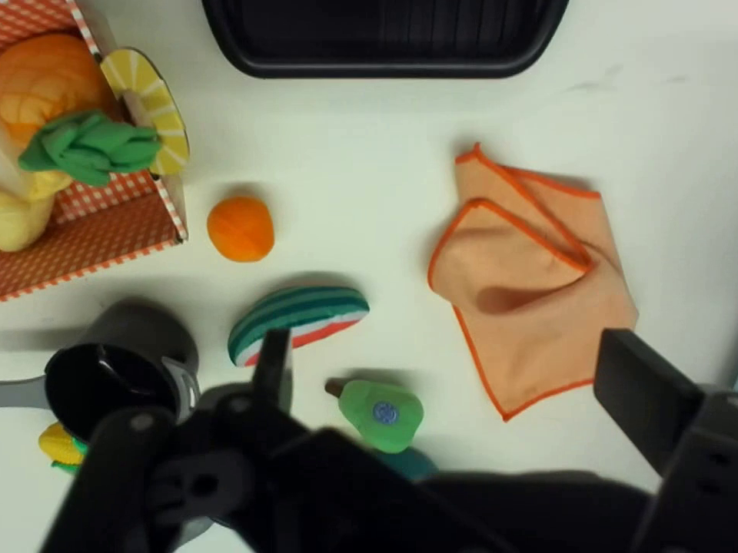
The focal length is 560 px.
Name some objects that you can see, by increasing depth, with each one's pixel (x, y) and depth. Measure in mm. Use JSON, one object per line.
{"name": "yellow lemon slice toy", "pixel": [127, 72], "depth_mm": 336}
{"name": "black tray", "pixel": [262, 38], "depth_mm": 414}
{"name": "orange fruit toy", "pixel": [241, 229], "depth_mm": 448}
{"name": "orange cloth", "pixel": [528, 266], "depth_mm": 471}
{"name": "green pear toy", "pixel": [387, 417], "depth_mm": 520}

